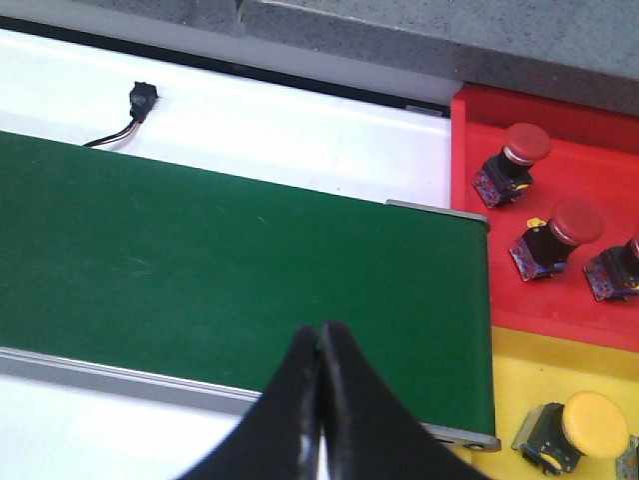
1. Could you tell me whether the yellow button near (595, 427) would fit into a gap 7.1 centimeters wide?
yes
